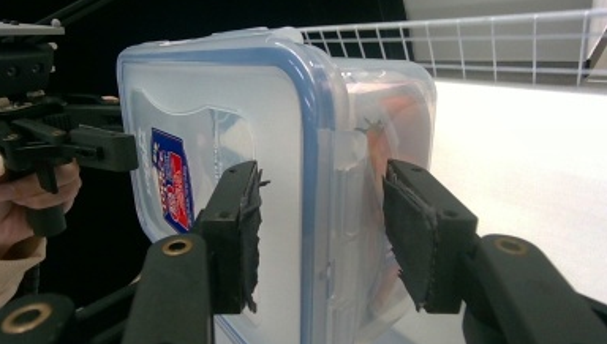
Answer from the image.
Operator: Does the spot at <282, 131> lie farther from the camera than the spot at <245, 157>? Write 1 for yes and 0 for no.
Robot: 0
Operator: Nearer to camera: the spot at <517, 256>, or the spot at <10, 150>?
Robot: spot at <517, 256>
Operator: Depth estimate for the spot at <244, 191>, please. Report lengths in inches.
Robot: 3.3
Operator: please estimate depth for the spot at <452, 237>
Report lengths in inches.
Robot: 2.8
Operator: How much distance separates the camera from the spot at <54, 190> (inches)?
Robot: 8.9
